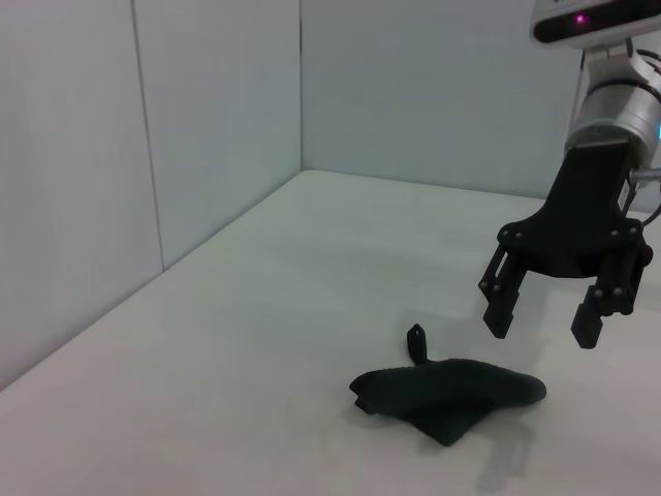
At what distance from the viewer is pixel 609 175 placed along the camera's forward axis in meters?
0.432

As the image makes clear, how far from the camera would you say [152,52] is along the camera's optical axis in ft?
2.012

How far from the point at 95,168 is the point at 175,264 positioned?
0.173m

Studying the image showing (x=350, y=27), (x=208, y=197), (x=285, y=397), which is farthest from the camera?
(x=350, y=27)

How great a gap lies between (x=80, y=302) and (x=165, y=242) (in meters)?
0.131

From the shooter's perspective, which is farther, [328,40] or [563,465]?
[328,40]

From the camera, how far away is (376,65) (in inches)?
35.33

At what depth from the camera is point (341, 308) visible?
2.097ft

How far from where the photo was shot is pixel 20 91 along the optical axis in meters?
0.482

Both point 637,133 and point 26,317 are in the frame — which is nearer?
point 637,133

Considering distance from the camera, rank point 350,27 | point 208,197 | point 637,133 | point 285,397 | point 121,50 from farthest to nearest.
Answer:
point 350,27 → point 208,197 → point 121,50 → point 285,397 → point 637,133

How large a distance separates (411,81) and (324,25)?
146mm

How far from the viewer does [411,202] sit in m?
0.901

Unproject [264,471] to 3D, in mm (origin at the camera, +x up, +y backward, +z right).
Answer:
(-155, -443, -41)

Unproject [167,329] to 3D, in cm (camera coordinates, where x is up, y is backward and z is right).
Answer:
(-7.5, -59.8, -14.8)

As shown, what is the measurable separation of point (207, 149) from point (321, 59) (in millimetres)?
276

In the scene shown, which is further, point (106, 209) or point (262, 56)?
point (262, 56)

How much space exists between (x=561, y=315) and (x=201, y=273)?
0.381 metres

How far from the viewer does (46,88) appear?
1.654ft

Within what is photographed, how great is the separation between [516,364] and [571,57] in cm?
45.5

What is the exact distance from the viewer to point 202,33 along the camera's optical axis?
685 mm

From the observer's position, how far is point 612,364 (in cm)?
56.8

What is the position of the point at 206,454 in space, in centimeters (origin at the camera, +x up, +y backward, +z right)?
(-14.7, -45.6, -8.5)
